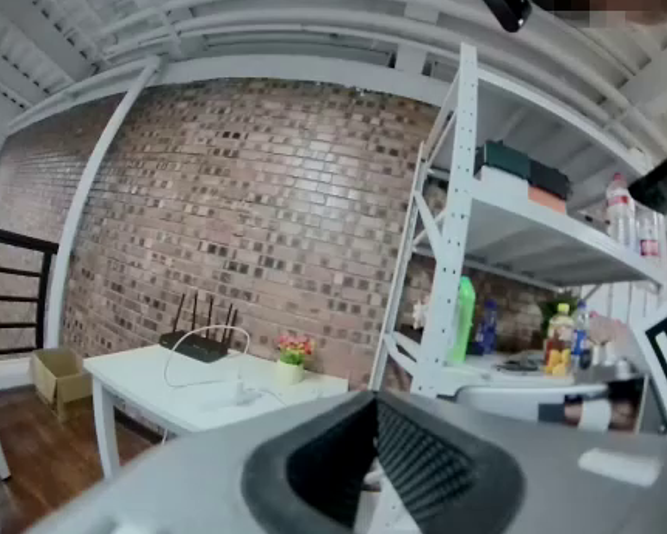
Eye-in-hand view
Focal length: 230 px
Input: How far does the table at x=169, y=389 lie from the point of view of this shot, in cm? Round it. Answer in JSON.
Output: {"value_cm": 55}
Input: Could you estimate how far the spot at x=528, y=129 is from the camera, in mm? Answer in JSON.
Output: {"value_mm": 582}
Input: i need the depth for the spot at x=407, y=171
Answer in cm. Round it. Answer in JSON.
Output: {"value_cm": 109}
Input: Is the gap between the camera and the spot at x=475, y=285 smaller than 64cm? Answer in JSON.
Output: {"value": false}
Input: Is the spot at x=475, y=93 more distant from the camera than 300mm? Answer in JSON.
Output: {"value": true}
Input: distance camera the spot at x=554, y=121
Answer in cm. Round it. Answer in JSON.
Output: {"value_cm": 49}
